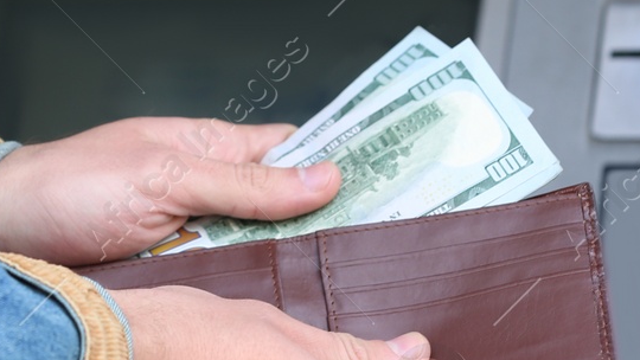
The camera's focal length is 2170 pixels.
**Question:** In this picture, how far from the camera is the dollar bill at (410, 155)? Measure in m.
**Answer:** 0.845 m

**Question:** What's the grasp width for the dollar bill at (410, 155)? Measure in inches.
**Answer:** 2.1 in

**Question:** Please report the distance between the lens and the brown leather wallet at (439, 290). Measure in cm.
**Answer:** 76.8 cm

